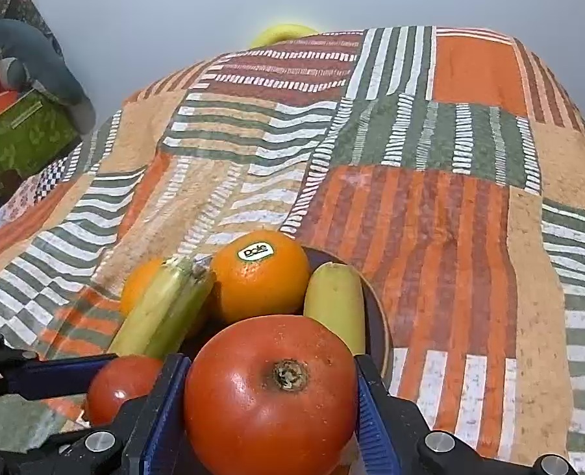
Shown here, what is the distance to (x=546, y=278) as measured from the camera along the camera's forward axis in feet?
0.753

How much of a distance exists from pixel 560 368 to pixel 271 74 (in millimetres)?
461

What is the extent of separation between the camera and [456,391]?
0.190 meters

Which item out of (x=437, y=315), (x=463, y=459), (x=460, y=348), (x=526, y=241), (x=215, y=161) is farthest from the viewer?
(x=215, y=161)

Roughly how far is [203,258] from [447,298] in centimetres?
20.3

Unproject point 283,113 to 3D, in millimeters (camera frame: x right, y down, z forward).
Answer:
(-9, -145, 455)

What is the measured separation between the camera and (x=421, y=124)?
0.377 m

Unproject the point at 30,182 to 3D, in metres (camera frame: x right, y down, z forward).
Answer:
(-0.715, -0.165, 0.928)

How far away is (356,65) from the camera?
0.480m

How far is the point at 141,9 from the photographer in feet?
3.781

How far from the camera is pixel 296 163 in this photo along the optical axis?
0.380 meters

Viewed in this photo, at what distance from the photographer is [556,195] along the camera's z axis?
0.304 m

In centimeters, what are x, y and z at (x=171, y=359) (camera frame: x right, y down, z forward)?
(-3.4, 3.5, 10.8)

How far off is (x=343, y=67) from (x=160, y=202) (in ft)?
0.938

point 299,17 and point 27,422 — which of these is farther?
point 299,17

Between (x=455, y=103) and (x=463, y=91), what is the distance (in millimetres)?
29

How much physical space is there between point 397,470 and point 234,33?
52.49 inches

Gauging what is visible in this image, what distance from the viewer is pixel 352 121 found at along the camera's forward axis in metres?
0.408

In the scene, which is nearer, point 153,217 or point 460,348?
point 460,348

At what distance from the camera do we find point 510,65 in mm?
431

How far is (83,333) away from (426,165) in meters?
0.324

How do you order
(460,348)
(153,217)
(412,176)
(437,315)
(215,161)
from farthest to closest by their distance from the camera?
(215,161)
(153,217)
(412,176)
(437,315)
(460,348)

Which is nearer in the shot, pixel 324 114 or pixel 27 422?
pixel 27 422
